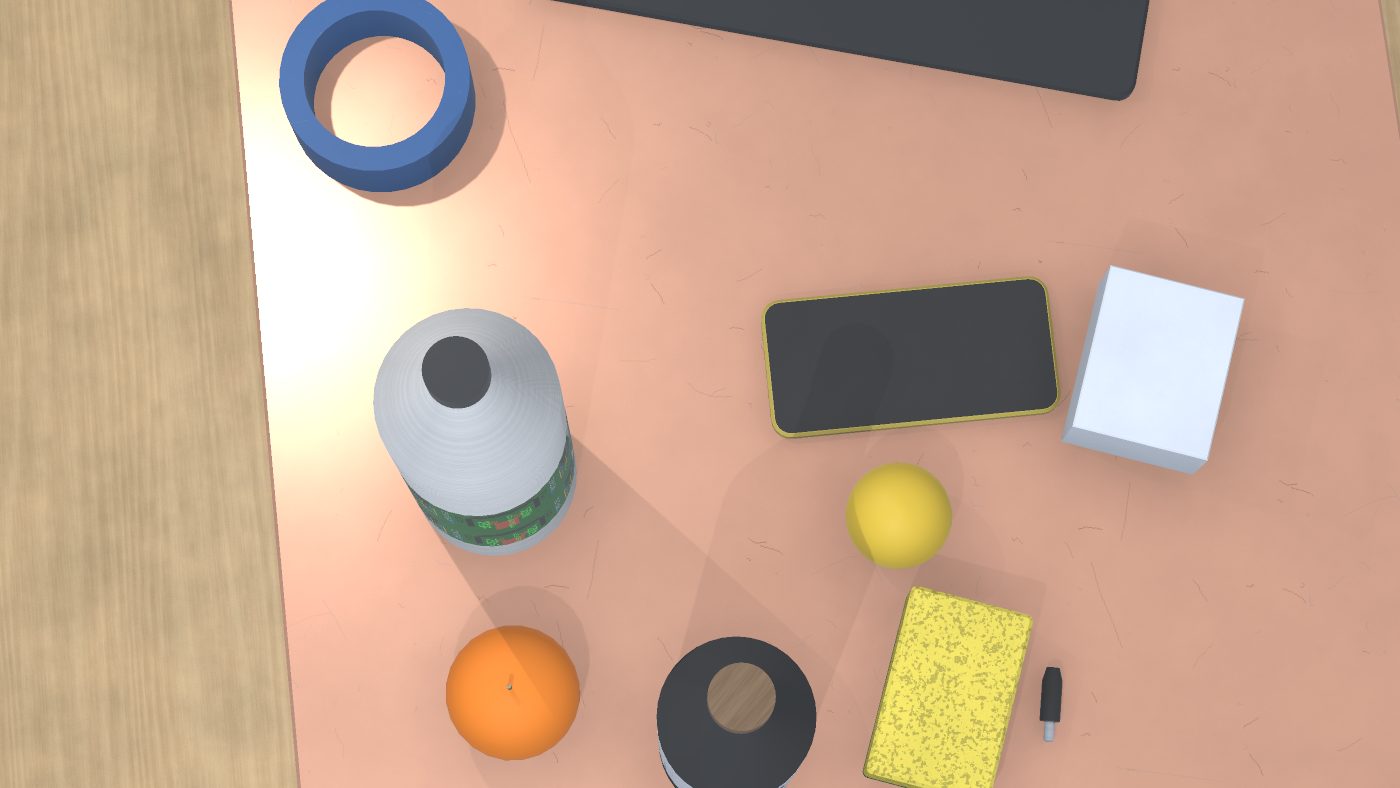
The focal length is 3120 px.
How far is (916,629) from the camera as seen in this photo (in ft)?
5.36

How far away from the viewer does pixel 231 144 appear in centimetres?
237.8

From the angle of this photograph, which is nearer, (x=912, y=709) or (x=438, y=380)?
(x=438, y=380)

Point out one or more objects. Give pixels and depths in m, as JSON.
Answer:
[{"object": "box", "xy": [1153, 370], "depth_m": 1.648}, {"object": "ball", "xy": [898, 515], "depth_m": 1.627}]

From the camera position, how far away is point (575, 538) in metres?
1.68

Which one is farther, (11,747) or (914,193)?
(11,747)

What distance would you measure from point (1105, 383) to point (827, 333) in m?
0.15

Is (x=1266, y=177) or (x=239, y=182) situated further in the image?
(x=239, y=182)

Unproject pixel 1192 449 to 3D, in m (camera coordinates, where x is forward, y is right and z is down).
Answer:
(1.640, 0.259, 0.029)

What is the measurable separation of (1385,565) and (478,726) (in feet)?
1.63

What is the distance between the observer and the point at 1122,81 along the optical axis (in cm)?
171.6

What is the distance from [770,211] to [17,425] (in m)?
0.84

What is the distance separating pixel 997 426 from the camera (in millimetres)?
1693

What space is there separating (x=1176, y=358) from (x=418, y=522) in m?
0.41

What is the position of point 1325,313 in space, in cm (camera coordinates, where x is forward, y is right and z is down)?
(170.6, 34.2, -4.4)

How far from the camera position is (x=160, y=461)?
233.4cm

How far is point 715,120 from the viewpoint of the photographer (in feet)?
5.65

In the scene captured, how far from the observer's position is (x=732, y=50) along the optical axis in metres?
1.73
